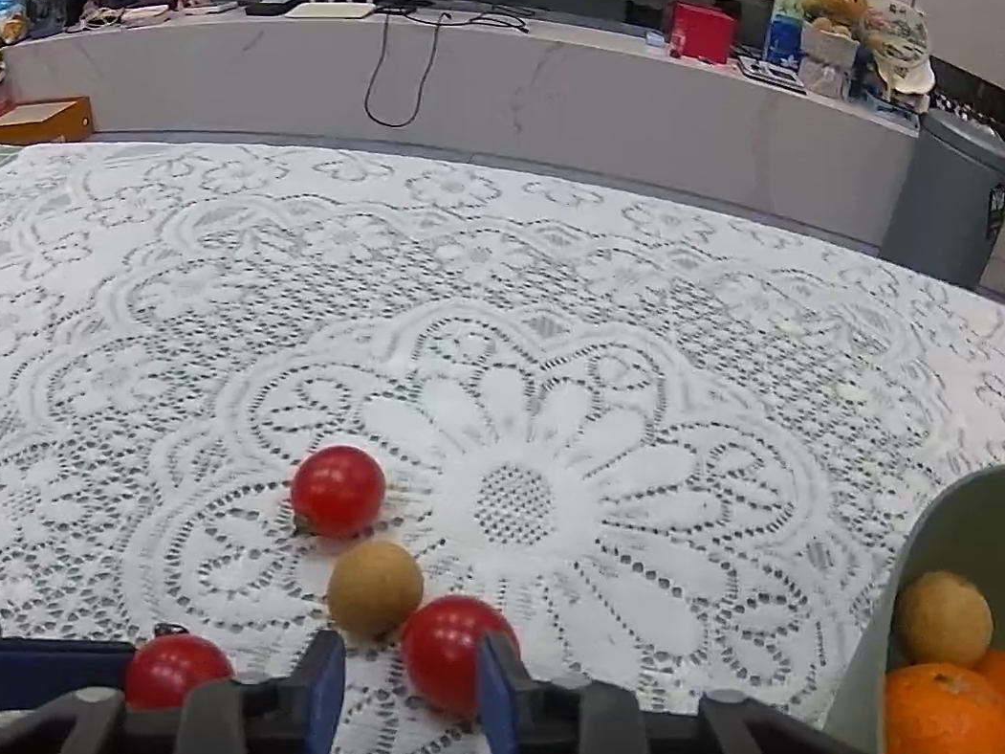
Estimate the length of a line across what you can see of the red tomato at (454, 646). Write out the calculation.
Real size ≈ 2.9 cm
Endpoints: (422, 694), (483, 603)
Size in the image = sqrt((483 - 422)^2 + (694 - 603)^2) = 110 px
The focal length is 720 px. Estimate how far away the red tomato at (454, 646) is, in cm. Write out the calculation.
Distance from the camera = focal length * real size / size in the image = 720 * 2.9 / 110 = 19.0 cm
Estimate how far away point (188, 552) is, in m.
0.224
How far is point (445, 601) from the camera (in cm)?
18.8
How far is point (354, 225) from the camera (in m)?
0.388
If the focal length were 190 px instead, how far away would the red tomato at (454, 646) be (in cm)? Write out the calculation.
Distance from the camera = focal length * real size / size in the image = 190 * 2.9 / 110 = 5.0 cm
